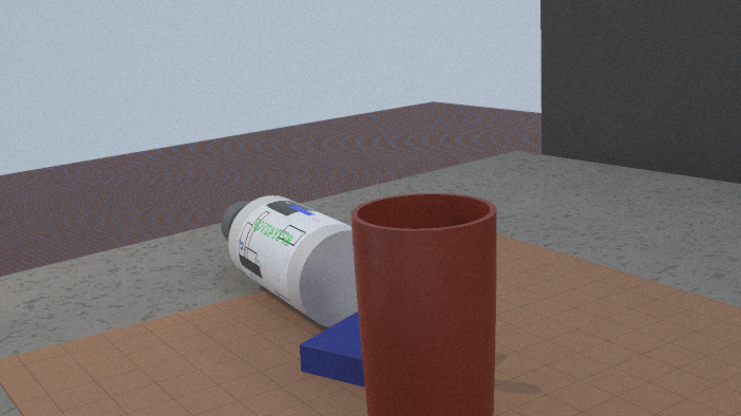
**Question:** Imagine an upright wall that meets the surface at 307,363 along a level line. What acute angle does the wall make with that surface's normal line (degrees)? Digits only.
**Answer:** 90

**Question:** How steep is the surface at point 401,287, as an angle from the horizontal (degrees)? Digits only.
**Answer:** 89

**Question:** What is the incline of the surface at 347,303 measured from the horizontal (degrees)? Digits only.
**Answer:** 90

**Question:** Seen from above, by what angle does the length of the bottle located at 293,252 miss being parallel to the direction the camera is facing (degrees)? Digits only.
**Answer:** 29

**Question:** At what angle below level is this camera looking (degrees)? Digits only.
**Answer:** 14

